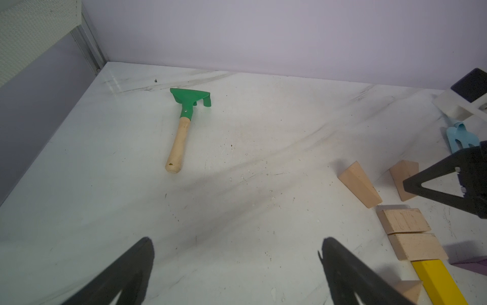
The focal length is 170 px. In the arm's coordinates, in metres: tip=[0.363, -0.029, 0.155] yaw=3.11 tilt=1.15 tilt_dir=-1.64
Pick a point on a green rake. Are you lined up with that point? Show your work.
Green rake: at (181, 132)
Going straight down, the gripper lands at: (228, 274)
Error right in the picture ≈ -0.084 m
Error up in the picture ≈ 0.173 m
Picture right, in the arm's axes = (cos(yaw), sin(yaw)) = (cos(3.11), sin(3.11)) = (-1.000, 0.032)
Picture up, in the arm's axes = (-sin(yaw), cos(yaw)) = (-0.032, -1.000)
Move = error right × picture right + error up × picture up = -0.084 × (-1.000, 0.032) + 0.173 × (-0.032, -1.000) = (0.078, -0.176) m
Goal = tip + move = (0.363, -0.029) + (0.078, -0.176) = (0.441, -0.205) m
Distance to move = √(0.078² + (-0.176)²) = 0.193 m
Lined up (within 0.02 m)? 0.193 ≥ 0.02, so no
